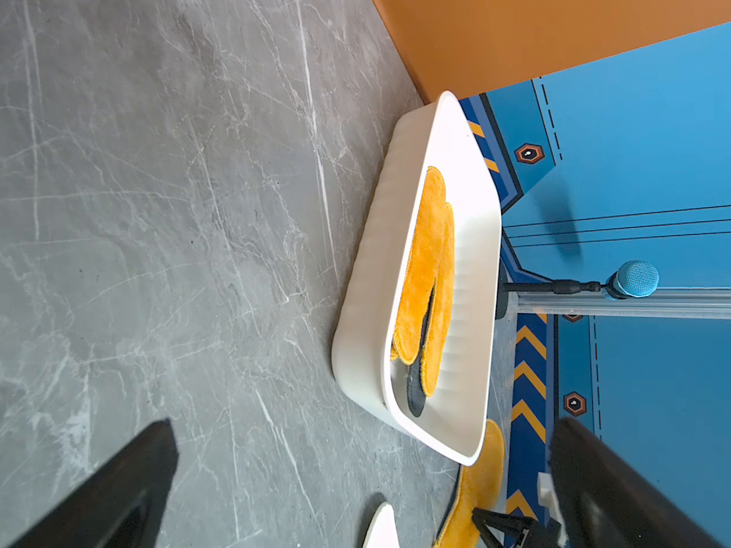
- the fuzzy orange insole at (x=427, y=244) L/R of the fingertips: right
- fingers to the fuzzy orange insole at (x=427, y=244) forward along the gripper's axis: 30.8 cm
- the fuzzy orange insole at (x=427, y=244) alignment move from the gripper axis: 6.6 cm right / 12.6 cm down
